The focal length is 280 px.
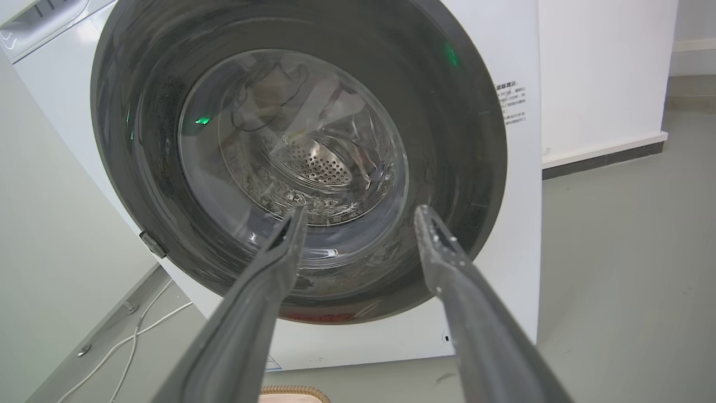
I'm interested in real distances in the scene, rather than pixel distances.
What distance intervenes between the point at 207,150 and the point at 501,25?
14.64 inches

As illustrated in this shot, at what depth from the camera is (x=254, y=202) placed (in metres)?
0.436

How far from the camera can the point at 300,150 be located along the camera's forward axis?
392 mm

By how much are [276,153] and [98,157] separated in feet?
0.812

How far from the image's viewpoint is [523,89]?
0.917ft

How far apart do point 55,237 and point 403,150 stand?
3.982ft

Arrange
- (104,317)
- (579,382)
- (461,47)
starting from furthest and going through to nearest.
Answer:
(104,317)
(579,382)
(461,47)

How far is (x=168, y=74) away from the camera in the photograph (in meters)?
0.298

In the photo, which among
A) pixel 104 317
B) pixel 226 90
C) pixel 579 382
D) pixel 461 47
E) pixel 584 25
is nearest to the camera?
pixel 461 47

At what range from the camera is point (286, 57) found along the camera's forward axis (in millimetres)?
292

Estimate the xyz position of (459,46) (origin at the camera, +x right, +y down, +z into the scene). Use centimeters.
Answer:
(8.6, -12.5, 22.5)

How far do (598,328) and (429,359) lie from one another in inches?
12.95

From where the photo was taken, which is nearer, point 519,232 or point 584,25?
point 519,232

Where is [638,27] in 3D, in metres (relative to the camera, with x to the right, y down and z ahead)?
(0.719, -0.430, 0.655)

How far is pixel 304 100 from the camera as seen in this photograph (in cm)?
34.3

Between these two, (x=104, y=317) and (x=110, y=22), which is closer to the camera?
(x=110, y=22)

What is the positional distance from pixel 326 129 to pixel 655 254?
0.771m

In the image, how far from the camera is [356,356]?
572mm

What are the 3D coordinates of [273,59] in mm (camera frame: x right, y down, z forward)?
(-86, -148, 296)

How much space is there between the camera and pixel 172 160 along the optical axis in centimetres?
35.9

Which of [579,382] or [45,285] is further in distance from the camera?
[45,285]

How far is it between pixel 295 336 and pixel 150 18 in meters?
0.544

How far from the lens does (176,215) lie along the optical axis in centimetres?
39.2
